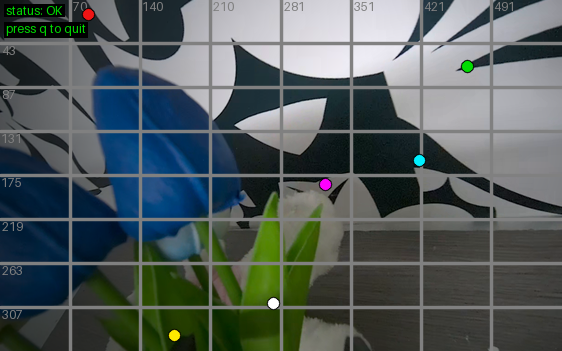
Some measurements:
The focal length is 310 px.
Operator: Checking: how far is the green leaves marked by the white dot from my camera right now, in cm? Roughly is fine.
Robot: 10
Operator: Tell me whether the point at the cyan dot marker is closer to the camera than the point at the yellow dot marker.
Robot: nope
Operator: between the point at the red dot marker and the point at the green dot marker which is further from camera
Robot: point at the red dot marker
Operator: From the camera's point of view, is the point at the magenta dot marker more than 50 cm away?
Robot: nope
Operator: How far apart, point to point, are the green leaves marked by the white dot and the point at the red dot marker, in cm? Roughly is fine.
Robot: 33
